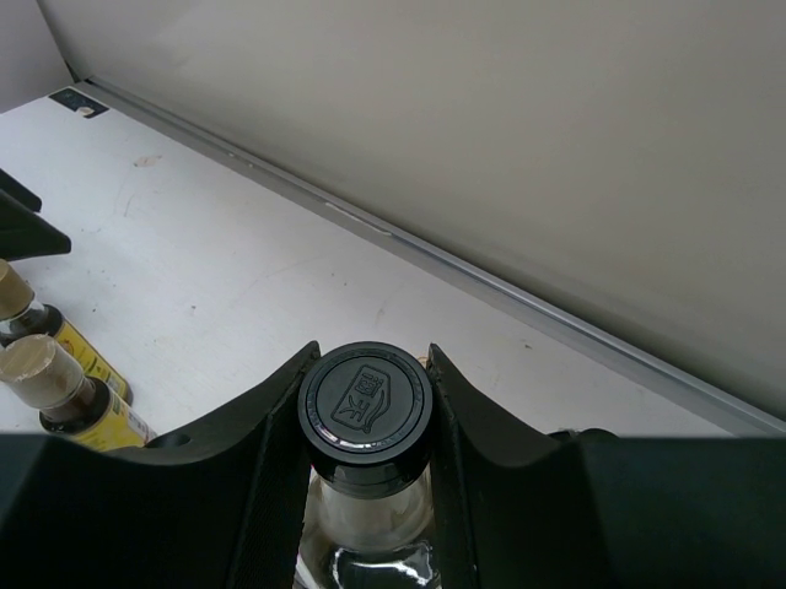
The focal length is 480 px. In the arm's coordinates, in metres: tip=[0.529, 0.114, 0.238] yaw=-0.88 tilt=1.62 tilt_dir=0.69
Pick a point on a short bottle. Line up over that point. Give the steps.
Short bottle: at (364, 404)
Where the gripper would land: (380, 553)
Gap right in the image ≈ -0.001 m
Gap up in the image ≈ -0.033 m (measured in the arm's xy plane; from this camera angle, the point appears above the landing spot)
Image right, in the arm's axes = (cos(yaw), sin(yaw)) = (cos(-0.88), sin(-0.88)) = (0.637, -0.771)
Image up, in the arm's axes = (-sin(yaw), cos(yaw)) = (0.771, 0.637)
Move = gap right × image right + gap up × image up = -0.001 × (0.637, -0.771) + (-0.033) × (0.771, 0.637) = (-0.026, -0.020) m
New position = tip + move = (0.529, 0.114) + (-0.026, -0.020) = (0.503, 0.094) m
Length of the move = √((-0.026)² + (-0.020)²) = 0.033 m
Lined up already (within 0.02 m)? 0.033 ≥ 0.02, so no
